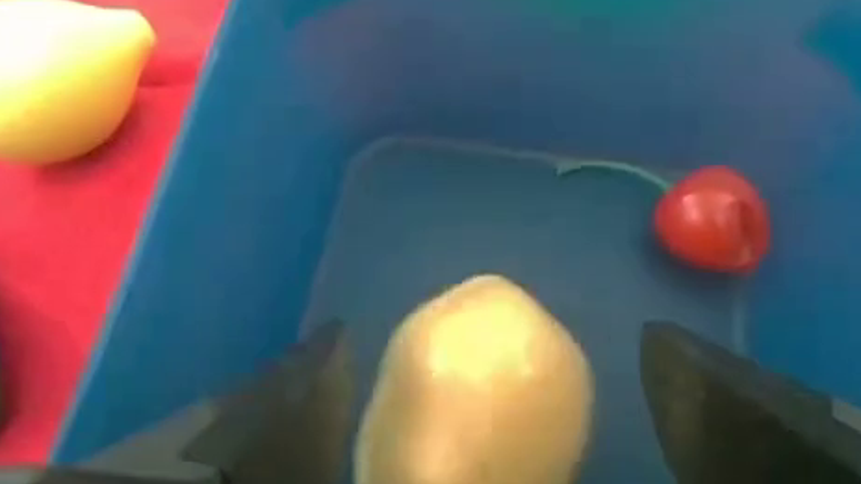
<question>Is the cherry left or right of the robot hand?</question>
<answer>right</answer>
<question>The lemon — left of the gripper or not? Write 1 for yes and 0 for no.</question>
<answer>1</answer>
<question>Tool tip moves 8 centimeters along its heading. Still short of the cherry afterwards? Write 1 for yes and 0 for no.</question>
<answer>0</answer>
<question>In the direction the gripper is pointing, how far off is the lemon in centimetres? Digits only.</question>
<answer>6.6</answer>
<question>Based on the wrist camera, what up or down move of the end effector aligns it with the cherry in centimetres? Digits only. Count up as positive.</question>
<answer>1.5</answer>
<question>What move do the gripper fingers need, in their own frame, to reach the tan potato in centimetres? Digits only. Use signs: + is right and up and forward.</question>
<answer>-0.3, -0.7, -0.7</answer>
